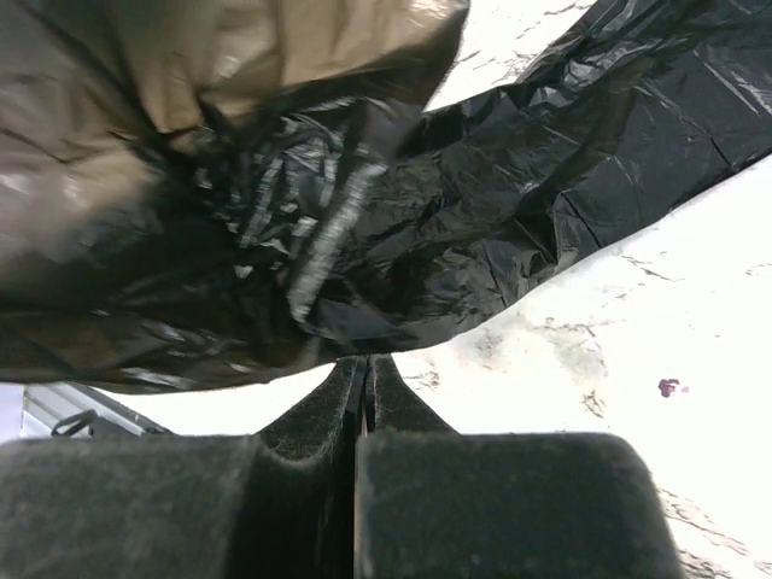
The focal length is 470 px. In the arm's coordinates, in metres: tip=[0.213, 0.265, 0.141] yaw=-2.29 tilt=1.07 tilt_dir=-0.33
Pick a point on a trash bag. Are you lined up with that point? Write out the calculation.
Trash bag: pixel (446, 216)
Where the gripper would land if lowered straight down: (515, 343)
Offset right in the image ≈ -0.023 m
Offset up in the image ≈ 0.066 m
Image right, in the arm's axes = (cos(yaw), sin(yaw)) = (cos(-2.29), sin(-2.29)) = (-0.659, -0.752)
Image up, in the arm's axes = (-sin(yaw), cos(yaw)) = (0.752, -0.659)
Move = offset right · image right + offset up · image up = -0.023 · (-0.659, -0.752) + 0.066 · (0.752, -0.659) = (0.065, -0.026) m
New position = tip + move = (0.213, 0.265) + (0.065, -0.026) = (0.278, 0.239) m
Length of the move = √(0.065² + (-0.026)²) = 0.070 m
Lined up (within 0.02 m)? 0.070 ≥ 0.02, so no
